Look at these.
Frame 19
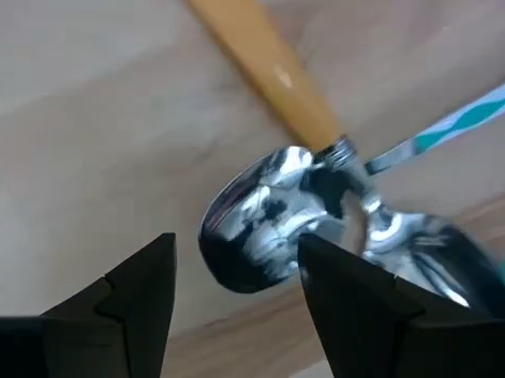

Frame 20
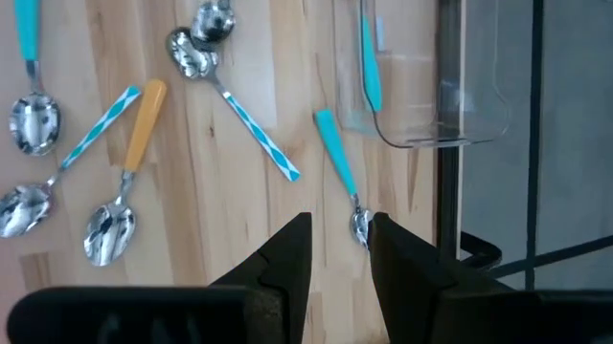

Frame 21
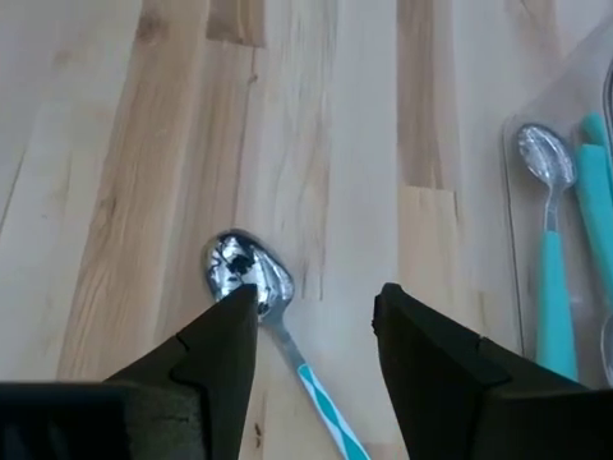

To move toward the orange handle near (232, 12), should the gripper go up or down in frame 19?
up

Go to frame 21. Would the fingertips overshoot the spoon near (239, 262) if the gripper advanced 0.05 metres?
no

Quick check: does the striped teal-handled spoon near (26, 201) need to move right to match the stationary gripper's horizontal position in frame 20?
yes

